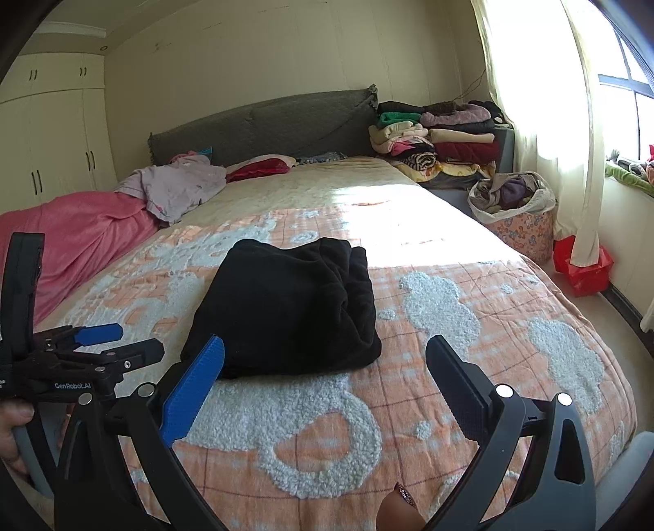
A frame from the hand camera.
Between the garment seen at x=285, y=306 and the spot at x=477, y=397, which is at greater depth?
Probably the garment seen at x=285, y=306.
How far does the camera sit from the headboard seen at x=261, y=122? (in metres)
About 1.820 metres.
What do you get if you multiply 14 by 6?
Multiplying 14 by 6 gives 84.
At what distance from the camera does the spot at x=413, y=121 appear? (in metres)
Estimated at 1.473 metres.
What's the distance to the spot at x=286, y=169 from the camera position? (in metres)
1.489 metres.
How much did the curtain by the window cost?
Can't tell from the photo.
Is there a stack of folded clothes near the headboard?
Yes, a tall stack of folded clothes sits beside the headboard.
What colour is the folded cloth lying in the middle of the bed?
The folded cloth is black.
